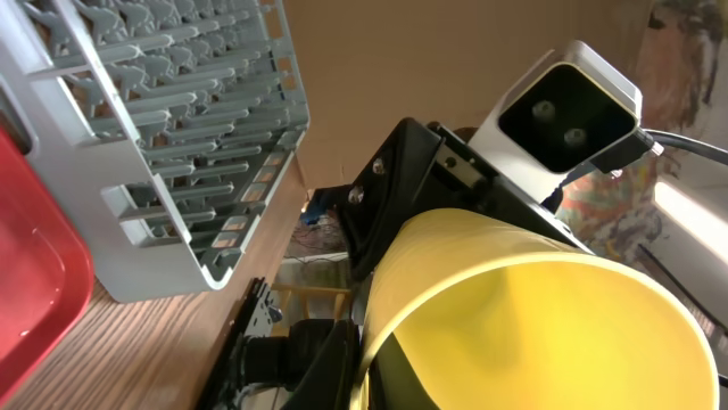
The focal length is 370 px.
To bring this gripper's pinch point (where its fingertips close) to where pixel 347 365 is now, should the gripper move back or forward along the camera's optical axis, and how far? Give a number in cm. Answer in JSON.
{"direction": "back", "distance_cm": 2.5}

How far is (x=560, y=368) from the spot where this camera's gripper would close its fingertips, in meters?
0.070

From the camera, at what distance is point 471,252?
0.259 ft

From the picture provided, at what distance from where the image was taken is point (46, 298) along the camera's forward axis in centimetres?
28.3

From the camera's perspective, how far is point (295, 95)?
2.342 feet

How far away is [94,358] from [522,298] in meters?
0.367

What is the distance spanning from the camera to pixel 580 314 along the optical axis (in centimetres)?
11.1

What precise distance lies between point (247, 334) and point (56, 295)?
29.6 cm

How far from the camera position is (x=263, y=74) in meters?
0.677

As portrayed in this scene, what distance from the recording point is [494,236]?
3.47 inches

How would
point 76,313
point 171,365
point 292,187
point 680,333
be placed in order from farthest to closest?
1. point 292,187
2. point 171,365
3. point 76,313
4. point 680,333

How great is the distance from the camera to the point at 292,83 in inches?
28.02

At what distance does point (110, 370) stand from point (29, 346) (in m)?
0.094

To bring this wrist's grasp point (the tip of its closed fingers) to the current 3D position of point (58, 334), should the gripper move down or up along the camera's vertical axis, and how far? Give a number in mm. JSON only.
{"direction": "down", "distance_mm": 62}

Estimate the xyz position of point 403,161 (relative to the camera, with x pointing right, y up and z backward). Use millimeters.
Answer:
(15, 19, -153)

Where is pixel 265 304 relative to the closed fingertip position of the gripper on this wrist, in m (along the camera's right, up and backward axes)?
(-0.169, -0.132, -0.528)

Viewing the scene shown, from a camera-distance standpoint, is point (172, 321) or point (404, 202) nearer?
point (404, 202)

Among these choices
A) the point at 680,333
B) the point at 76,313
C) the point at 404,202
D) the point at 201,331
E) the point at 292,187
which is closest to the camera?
the point at 680,333

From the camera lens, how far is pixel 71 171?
0.279 m

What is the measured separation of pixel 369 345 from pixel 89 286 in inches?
12.67

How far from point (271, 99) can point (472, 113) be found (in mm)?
440

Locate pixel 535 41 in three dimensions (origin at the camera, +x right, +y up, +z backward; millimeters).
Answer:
(347, 339, -753)

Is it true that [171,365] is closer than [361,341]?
No

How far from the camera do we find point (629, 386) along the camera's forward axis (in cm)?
9.7

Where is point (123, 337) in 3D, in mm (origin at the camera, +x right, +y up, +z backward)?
(-237, -128, -357)

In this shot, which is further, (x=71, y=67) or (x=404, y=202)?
(x=71, y=67)

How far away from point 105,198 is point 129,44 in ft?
0.400
